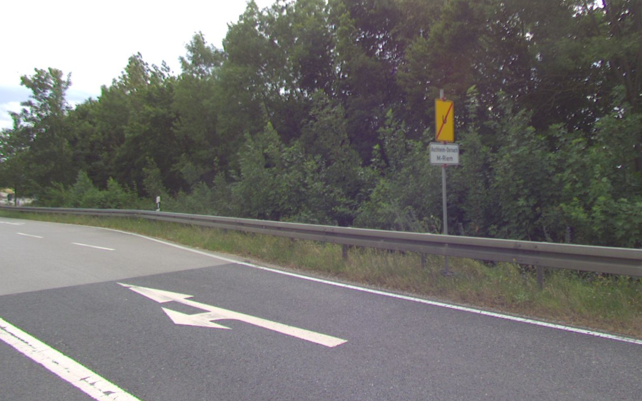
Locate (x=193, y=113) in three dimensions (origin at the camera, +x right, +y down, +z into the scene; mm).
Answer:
(-7079, -4752, 27957)

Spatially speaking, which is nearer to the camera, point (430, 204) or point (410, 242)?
point (410, 242)

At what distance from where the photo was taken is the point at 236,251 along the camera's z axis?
1179cm

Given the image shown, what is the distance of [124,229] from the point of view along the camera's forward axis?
20803mm

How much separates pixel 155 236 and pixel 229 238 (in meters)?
4.92

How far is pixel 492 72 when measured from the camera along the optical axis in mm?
14486

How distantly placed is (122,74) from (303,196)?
30.9 metres

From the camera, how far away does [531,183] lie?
8.76 meters

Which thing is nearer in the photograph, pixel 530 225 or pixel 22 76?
pixel 530 225

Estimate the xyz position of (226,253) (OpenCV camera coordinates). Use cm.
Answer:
(-219, 120, 1184)

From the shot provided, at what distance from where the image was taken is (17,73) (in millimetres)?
37824

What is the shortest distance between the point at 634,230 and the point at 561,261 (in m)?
2.01

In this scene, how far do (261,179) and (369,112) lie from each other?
476cm

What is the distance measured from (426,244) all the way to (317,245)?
3915 millimetres

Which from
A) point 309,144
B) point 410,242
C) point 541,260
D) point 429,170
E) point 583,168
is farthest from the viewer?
point 309,144

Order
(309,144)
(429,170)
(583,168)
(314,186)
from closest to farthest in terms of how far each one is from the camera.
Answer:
1. (583,168)
2. (429,170)
3. (314,186)
4. (309,144)

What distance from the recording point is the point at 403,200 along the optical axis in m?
12.5

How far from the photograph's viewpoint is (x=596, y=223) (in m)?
7.45

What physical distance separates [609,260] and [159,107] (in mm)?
34199

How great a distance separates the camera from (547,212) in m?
8.11

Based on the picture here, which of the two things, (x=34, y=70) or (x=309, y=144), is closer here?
(x=309, y=144)

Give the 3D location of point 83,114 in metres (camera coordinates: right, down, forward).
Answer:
(-22.00, -7.81, 47.32)

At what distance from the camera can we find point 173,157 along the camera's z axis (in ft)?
116
